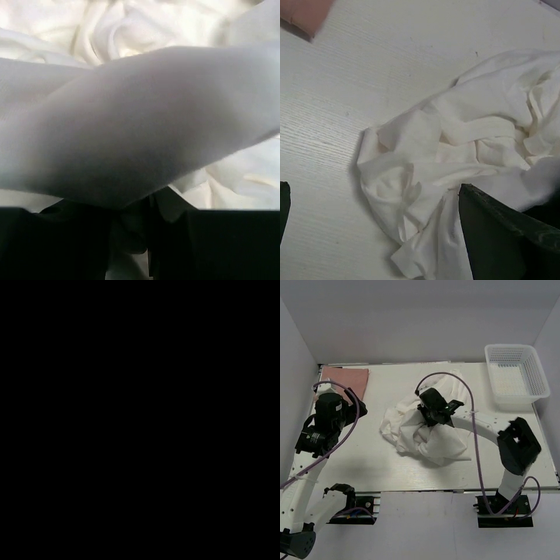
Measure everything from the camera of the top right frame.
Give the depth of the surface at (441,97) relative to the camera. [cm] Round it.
45 centimetres from the camera.
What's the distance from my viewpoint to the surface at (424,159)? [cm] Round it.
39 centimetres.
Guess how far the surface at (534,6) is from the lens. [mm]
It's about 635 millimetres away.
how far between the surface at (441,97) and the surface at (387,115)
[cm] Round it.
It's about 8 centimetres.
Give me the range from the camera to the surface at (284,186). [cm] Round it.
About 13 centimetres from the camera.
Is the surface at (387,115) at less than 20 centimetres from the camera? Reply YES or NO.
NO.
